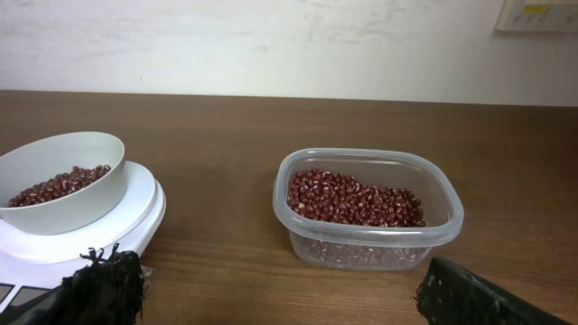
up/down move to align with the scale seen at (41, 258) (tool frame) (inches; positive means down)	4.3
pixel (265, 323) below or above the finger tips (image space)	below
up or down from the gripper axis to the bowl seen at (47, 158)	down
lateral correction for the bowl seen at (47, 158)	left
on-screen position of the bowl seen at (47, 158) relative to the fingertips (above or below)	above
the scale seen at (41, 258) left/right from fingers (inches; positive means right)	-8.4
